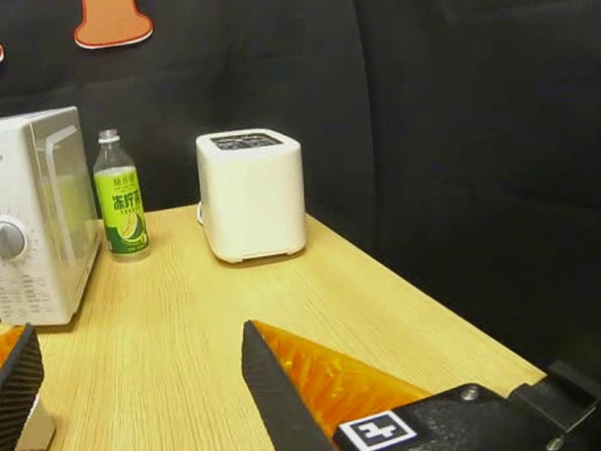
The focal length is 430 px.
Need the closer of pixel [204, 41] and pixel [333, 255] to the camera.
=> pixel [333, 255]
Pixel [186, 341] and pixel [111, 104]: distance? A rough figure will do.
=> approx. 57 cm
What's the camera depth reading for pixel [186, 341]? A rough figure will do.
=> approx. 39 cm
